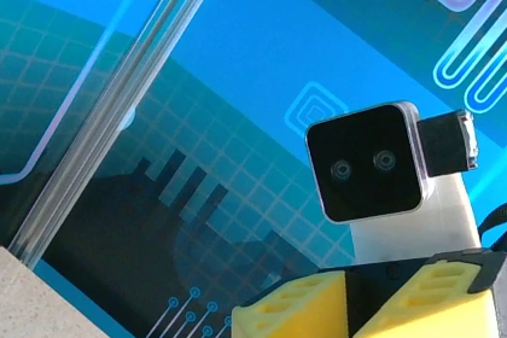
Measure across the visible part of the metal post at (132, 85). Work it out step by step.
Actual size: about 4.9 cm
Edge pixels: (115, 74), (144, 92)
Size in pixels = sqrt((144 - 115)^2 + (92 - 74)^2) = 34 px
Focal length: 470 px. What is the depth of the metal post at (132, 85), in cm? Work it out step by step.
Depth = focal length * actual size / size in pixels = 470 * 4.9 / 34 = 67.7 cm
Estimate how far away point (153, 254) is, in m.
0.766
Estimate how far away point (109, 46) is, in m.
0.640
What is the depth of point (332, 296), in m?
0.153
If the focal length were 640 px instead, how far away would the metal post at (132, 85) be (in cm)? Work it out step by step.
Depth = focal length * actual size / size in pixels = 640 * 4.9 / 34 = 92.2 cm
